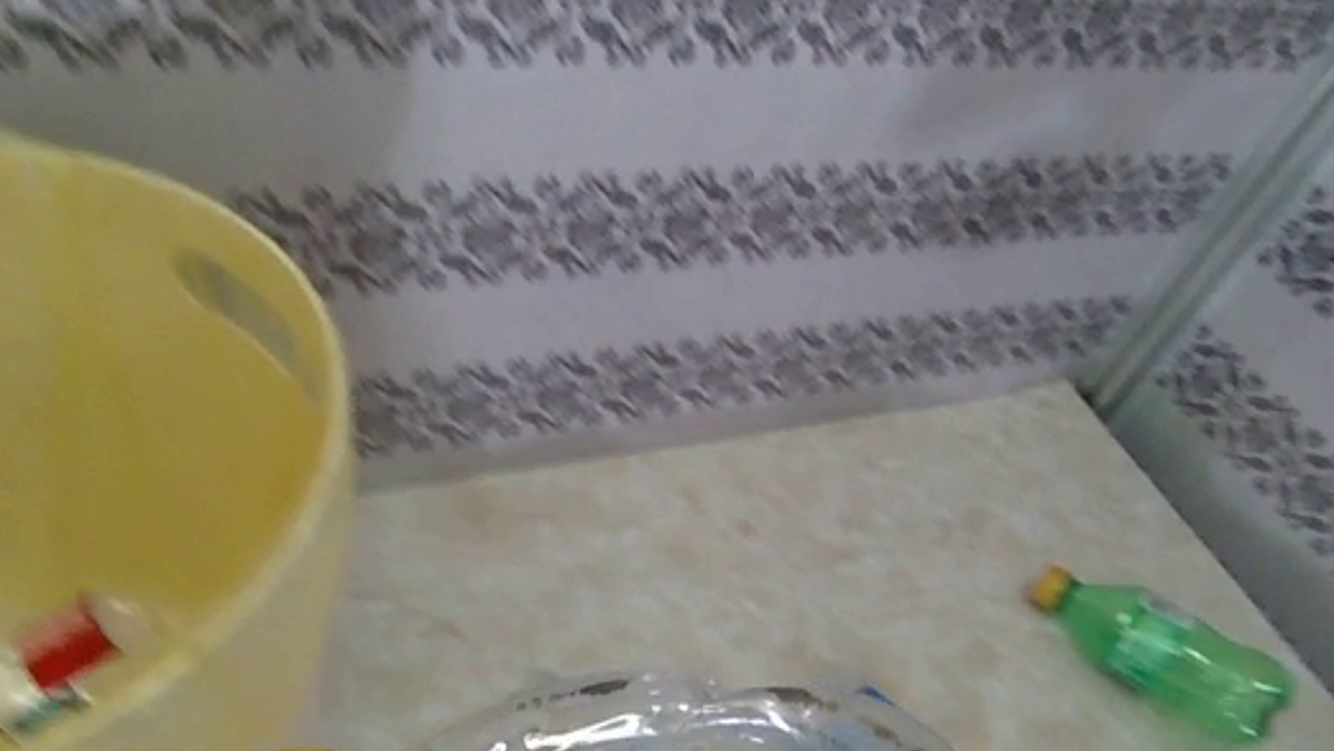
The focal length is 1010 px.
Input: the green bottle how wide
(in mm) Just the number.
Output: 60
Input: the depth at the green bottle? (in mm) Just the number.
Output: 644
